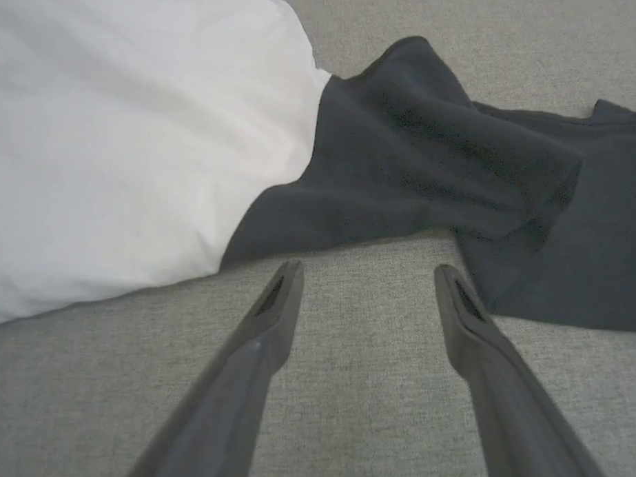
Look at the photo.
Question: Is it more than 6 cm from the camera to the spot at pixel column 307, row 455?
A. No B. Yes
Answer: B

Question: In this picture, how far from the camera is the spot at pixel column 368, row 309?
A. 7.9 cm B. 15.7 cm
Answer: B

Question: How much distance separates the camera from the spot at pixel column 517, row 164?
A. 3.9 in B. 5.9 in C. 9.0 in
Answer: B

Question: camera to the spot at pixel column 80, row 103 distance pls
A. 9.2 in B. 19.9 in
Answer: A

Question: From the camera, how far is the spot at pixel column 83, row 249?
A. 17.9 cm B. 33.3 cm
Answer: A

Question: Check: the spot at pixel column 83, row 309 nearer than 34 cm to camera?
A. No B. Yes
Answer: B

